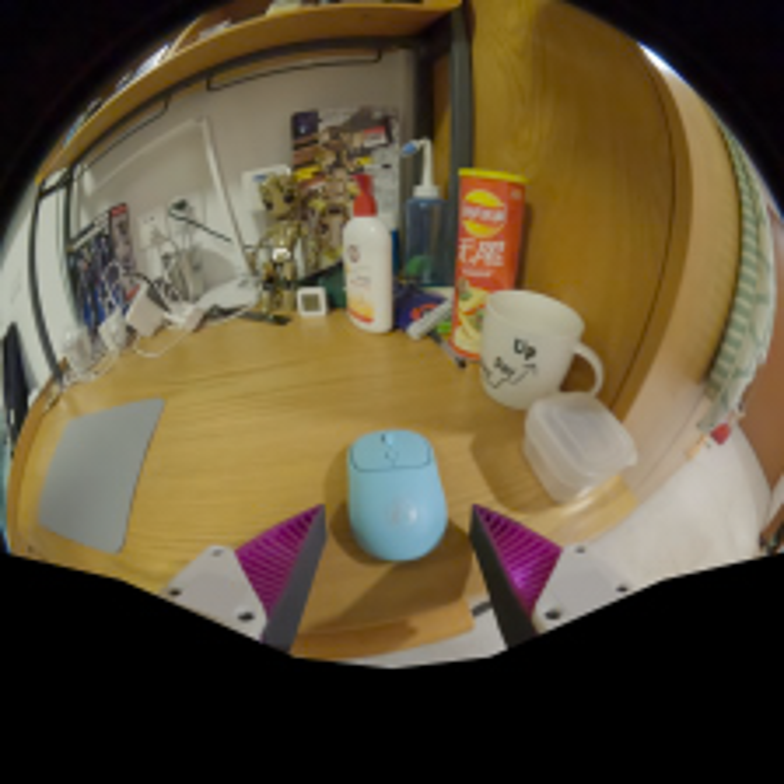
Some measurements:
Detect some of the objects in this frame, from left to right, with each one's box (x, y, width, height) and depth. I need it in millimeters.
1. white power adapter: [126, 284, 38, 52], 418 mm
2. white power adapter: [164, 304, 42, 28], 412 mm
3. gold robot figurine: [248, 175, 70, 140], 395 mm
4. small white digital clock: [298, 287, 31, 31], 428 mm
5. white pump bottle: [343, 175, 49, 157], 317 mm
6. blue computer mouse: [346, 430, 102, 130], 185 mm
7. blue squeeze bottle: [399, 140, 56, 147], 483 mm
8. red chip canister: [452, 168, 73, 192], 229 mm
9. white mug: [480, 290, 122, 120], 223 mm
10. clear plastic container: [522, 392, 115, 112], 190 mm

